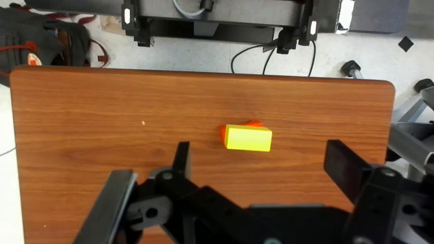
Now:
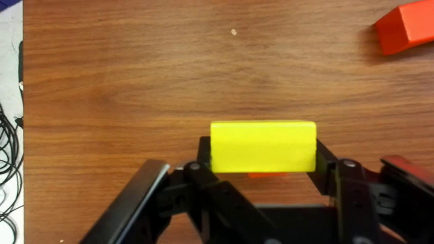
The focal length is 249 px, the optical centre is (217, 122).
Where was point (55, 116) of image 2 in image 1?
[37, 162]
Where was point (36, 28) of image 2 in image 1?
[21, 110]
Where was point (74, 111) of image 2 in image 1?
[48, 160]
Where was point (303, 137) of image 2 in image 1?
moved
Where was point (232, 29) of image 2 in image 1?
[142, 121]
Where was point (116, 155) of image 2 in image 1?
[75, 184]
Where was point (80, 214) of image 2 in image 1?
[55, 213]
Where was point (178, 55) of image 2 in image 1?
[111, 133]
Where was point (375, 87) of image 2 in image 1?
[217, 159]
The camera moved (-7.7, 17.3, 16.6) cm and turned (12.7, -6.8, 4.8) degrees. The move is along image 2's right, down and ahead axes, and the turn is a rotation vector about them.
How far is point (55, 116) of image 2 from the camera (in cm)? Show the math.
Same point in image 1: (37, 162)
Lens distortion: small
Without the rotation = (37, 162) rotated by (-12.7, 6.8, -4.8) degrees = (75, 230)
Parallax in y = 230 - 116 = 114 px
Pixels from centre = 230 - 122 = 108 px
Depth = (focal length * move down - pixels from centre * move ahead) / parallax = (249 * 17.3 - 108 * 16.6) / 114 = (4307.7 - 1792.8) / 114 = 2514.9 / 114 = 22.1 cm
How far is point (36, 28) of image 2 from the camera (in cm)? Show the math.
Same point in image 1: (21, 110)
Lens distortion: small
Without the rotation = (21, 110) rotated by (-12.7, 6.8, -4.8) degrees = (64, 179)
Parallax in y = 179 - 28 = 151 px
Pixels from centre = 179 - 122 = 57 px
Depth = (focal length * move down - pixels from centre * move ahead) / parallax = (249 * 17.3 - 57 * 16.6) / 151 = (4307.7 - 946.2) / 151 = 3361.5 / 151 = 22.3 cm
